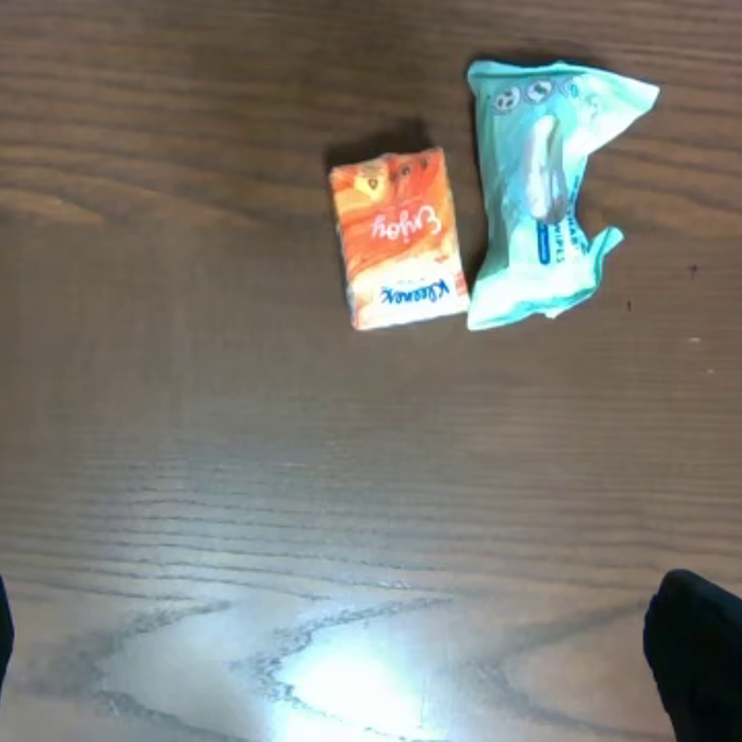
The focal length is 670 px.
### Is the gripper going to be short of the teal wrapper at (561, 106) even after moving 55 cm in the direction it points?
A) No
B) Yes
A

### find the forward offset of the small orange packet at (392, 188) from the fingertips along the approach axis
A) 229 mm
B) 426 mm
A

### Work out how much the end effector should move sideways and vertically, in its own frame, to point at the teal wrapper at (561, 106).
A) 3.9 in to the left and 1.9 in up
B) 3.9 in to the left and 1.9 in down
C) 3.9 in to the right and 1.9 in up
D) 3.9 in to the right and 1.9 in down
C

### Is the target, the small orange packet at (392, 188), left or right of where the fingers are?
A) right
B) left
A

